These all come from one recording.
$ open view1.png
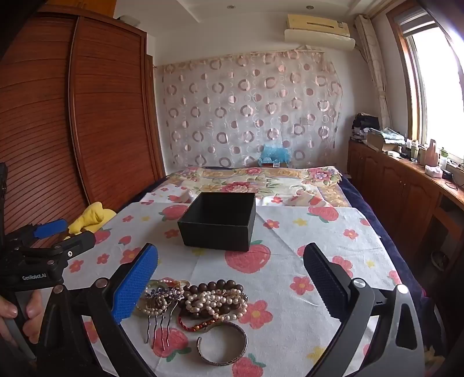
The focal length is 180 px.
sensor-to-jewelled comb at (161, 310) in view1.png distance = 183 mm
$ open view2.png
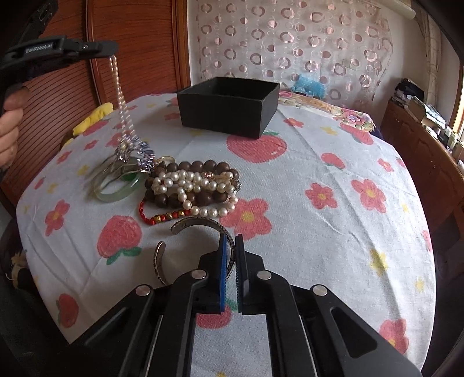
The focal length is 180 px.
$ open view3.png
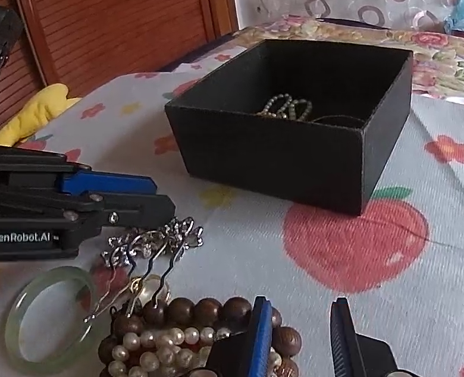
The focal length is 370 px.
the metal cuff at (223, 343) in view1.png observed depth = 157 mm
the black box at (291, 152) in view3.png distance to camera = 190 mm
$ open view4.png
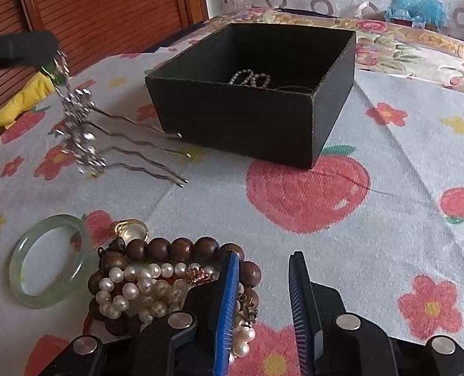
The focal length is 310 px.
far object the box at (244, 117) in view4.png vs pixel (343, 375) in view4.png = the box at (244, 117) in view4.png
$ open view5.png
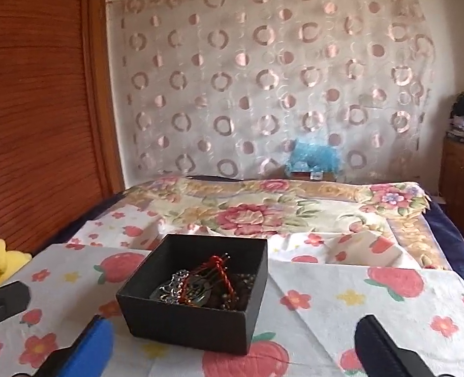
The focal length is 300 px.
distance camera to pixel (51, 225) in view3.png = 132 mm
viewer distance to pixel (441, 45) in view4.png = 920 mm
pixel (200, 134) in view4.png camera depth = 228 mm
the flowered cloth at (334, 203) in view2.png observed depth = 159 mm
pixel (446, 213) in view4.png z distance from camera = 155 mm
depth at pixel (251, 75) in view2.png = 1755 mm
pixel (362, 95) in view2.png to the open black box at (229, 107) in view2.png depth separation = 1127 mm
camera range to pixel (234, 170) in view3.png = 227 mm
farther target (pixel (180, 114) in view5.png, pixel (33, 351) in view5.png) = pixel (180, 114) in view5.png
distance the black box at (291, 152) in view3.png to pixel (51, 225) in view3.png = 122 mm
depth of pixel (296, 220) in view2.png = 147 mm
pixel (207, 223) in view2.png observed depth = 138 mm
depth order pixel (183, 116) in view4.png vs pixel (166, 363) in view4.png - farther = pixel (183, 116) in view4.png
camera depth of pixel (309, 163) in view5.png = 2040 mm
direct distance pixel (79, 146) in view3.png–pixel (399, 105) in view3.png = 295 mm
